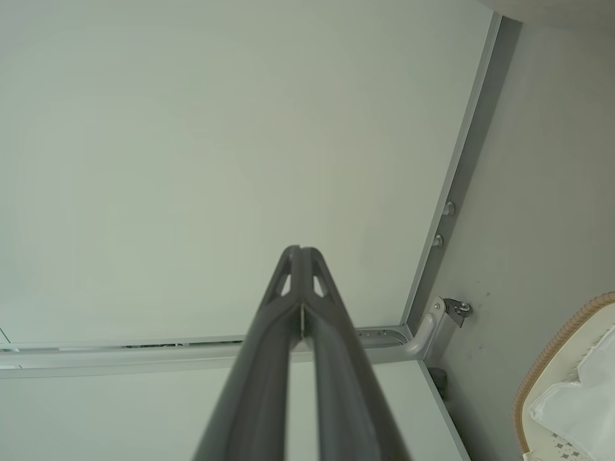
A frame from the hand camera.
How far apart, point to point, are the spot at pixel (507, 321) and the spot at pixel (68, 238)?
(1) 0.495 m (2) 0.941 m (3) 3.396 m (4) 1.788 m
2
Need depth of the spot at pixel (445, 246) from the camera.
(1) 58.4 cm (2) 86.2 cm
2
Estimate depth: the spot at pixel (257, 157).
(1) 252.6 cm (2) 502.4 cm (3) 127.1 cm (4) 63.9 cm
4
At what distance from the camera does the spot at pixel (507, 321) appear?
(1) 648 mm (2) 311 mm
1
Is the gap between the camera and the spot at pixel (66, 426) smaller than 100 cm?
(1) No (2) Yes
2
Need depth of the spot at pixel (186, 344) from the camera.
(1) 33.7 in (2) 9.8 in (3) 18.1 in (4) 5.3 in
1
